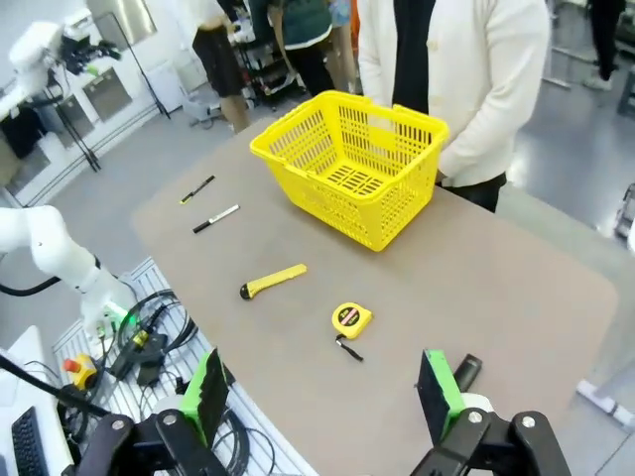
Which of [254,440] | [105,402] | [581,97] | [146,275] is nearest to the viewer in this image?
[254,440]

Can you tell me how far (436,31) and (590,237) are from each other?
160.0cm

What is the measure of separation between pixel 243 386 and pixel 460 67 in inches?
29.73

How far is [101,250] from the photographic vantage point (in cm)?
253.3

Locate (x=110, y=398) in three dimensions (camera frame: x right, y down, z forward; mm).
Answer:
(-561, 411, 803)

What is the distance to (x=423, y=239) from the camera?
2.326ft

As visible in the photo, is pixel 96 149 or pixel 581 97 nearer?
pixel 581 97

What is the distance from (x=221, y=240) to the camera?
2.821 ft

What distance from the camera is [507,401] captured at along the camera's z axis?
1.543 ft

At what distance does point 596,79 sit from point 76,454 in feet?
14.03

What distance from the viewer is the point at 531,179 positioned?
6.254ft

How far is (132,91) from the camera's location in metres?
3.75

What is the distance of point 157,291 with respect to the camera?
3.329 ft

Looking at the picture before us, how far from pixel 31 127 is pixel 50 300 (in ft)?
7.21

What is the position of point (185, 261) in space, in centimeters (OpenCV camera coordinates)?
(-32.7, 3.7, 84.7)

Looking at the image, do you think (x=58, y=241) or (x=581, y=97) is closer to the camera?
(x=58, y=241)

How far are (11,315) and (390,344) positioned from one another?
350.8cm

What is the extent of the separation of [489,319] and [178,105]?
14.760 feet

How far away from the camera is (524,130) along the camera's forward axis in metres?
2.21

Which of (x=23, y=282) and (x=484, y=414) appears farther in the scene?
(x=23, y=282)

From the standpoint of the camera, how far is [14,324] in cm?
232.2

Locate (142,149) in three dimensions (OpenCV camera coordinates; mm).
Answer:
(-1911, -1055, 3514)

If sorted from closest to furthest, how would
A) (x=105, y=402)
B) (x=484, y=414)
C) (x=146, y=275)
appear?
1. (x=484, y=414)
2. (x=105, y=402)
3. (x=146, y=275)
